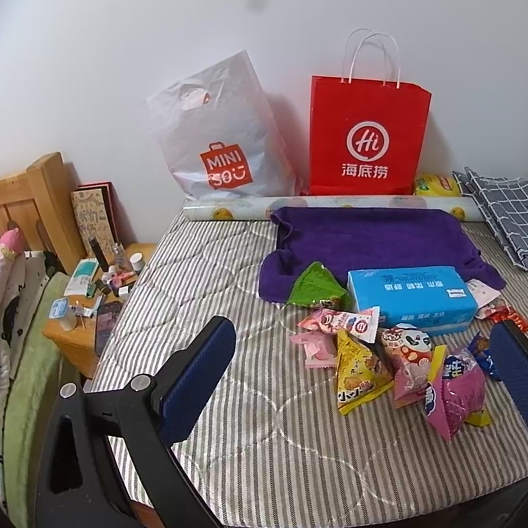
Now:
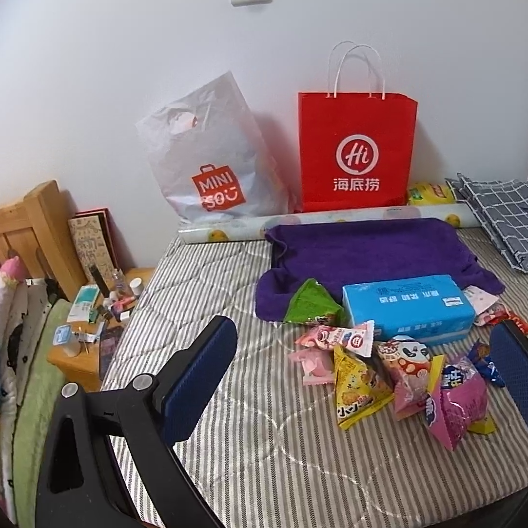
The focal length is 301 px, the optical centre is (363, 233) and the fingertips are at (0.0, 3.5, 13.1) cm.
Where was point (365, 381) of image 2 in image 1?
[368, 367]
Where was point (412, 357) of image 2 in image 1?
[415, 345]
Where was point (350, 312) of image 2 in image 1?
[355, 297]
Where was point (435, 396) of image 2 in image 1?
[435, 385]
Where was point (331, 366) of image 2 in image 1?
[334, 350]
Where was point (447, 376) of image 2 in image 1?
[448, 366]
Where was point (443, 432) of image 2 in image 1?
[442, 421]
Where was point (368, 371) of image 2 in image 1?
[372, 356]
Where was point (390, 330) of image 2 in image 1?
[393, 317]
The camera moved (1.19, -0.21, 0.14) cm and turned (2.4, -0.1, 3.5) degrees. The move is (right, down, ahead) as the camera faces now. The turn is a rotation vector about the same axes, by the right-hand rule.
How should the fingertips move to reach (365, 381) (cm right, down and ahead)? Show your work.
Match in image 1: (368, 367)
Lens distortion: too large to triangulate
Depth by eye: about 26.1 cm
Right of the camera: about 0.2 cm
Down from the camera: about 14.1 cm
From the fingertips = (right, down, depth) - fingertips = (0.2, 14.1, 26.1) - (0.0, 3.5, 13.1) = (0.2, 10.6, 13.0) cm
Between the fingers? no
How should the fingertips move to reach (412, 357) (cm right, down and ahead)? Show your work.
Match in image 1: (415, 345)
Lens distortion: small
Corrected for the turn = (415, 345) rotated by (-2.4, 0.1, -3.5) degrees = (424, 356)
Parallax in x = 424 - 412 = 12 px
Pixels from centre = 424 - 363 = 61 px
Depth = (focal length * move right - pixels from centre * move ahead) / parallax = (301 * 1.19 - 61 * 0.14) / 12 = (358.19 - 8.54) / 12 = 349.65 / 12 = 29.1 cm
Right of the camera: about 5.1 cm
Down from the camera: about 12.9 cm
From the fingertips = (right, down, depth) - fingertips = (5.1, 12.9, 29.1) - (0.0, 3.5, 13.1) = (5.1, 9.4, 16.0) cm
Between the fingers? no
